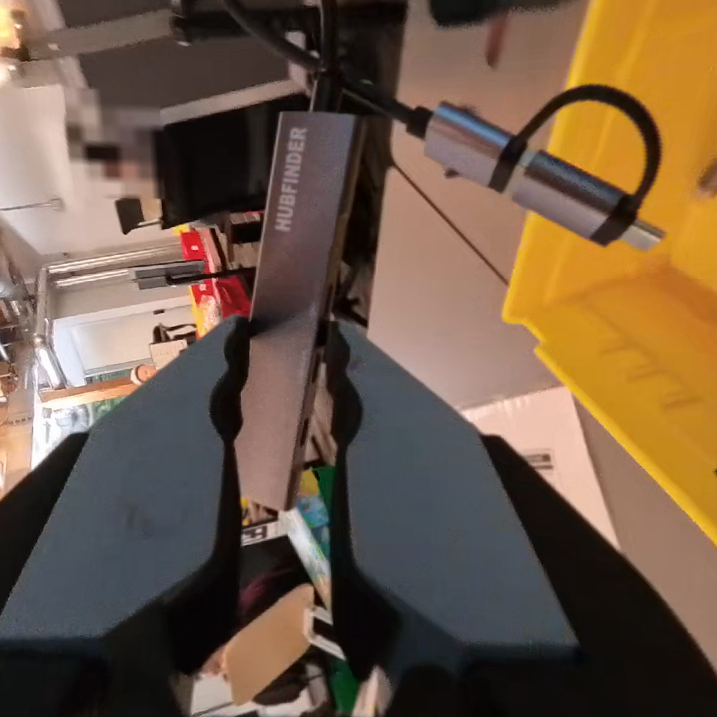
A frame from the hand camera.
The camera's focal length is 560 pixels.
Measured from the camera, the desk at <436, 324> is 68.6cm away.
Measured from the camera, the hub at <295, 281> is 13.9cm away.
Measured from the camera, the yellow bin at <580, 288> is 37.3cm away.
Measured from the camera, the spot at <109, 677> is 5.8cm away.
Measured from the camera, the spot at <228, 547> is 7.2cm away.
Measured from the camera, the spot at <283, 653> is 127.6cm away.
